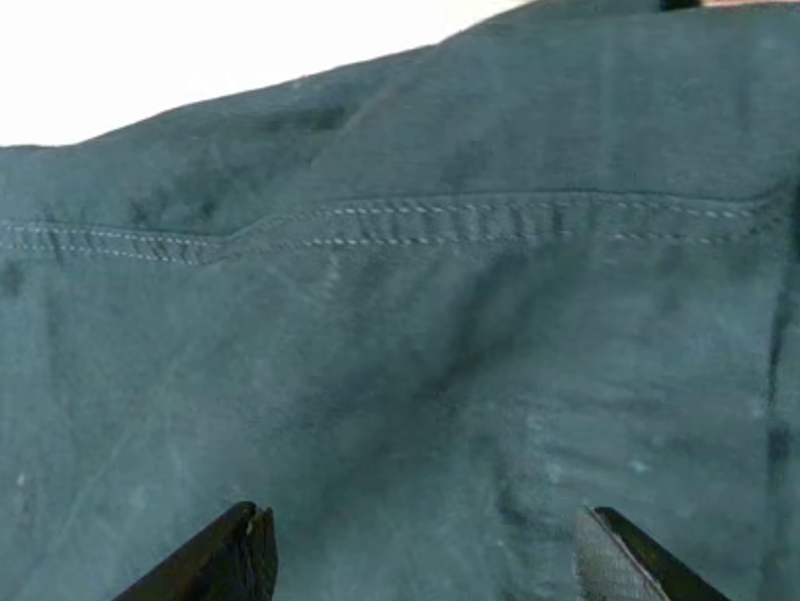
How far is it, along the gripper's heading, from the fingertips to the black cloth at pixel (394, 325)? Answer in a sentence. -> Projected onto the approach axis, the distance from the fingertips to the black cloth at pixel (394, 325) comes to 0.083 m.
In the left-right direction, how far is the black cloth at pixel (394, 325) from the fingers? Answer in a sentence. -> The side offset from the fingertips to the black cloth at pixel (394, 325) works out to 0.009 m left.
